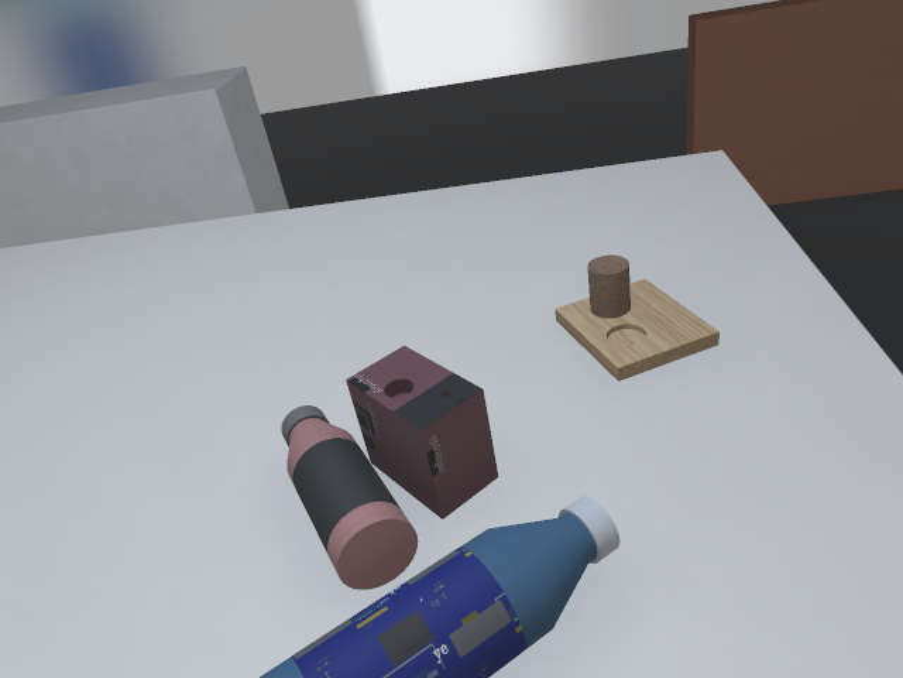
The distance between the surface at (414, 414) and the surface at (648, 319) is 22.5cm.
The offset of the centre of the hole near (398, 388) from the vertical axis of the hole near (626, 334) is 18.5cm.
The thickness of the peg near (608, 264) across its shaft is 3.0cm.
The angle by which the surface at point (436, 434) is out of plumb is 0 degrees.
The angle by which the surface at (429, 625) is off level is 24 degrees.
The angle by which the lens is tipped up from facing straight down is 58 degrees.
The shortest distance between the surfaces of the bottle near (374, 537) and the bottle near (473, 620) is 3.3cm.
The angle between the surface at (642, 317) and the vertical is 90 degrees.
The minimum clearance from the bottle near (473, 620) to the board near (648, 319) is 14.4cm.
